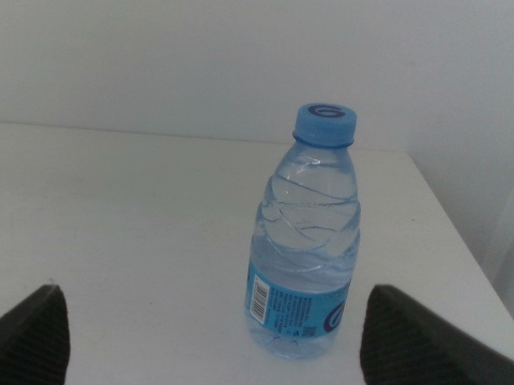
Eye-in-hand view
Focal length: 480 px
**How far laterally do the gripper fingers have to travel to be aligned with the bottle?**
right by 0.056 metres

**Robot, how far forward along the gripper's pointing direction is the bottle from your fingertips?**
approximately 0.141 metres

